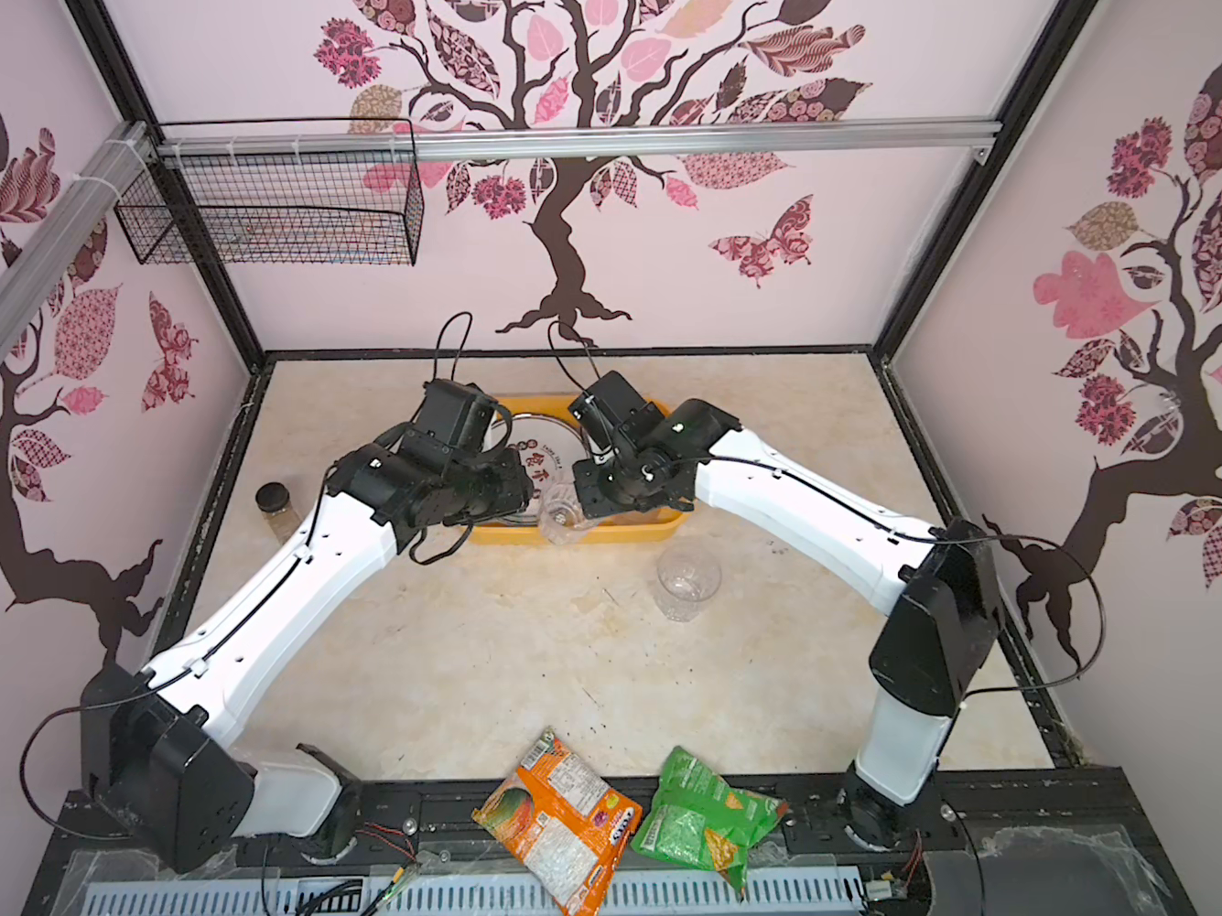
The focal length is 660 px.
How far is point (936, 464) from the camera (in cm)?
113.4
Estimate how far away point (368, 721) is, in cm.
84.6
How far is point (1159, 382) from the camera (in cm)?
72.8
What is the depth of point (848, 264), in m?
1.163
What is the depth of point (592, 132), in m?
0.956
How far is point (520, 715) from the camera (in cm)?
84.3
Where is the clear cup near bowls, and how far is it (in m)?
(686, 580), 0.944 m
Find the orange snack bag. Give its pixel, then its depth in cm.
(568, 825), 73.0 cm
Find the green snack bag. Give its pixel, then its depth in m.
(697, 819), 0.713 m
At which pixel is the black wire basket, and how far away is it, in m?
(348, 192), 0.963 m
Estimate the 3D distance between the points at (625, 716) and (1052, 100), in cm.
97.7
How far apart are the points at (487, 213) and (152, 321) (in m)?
0.526
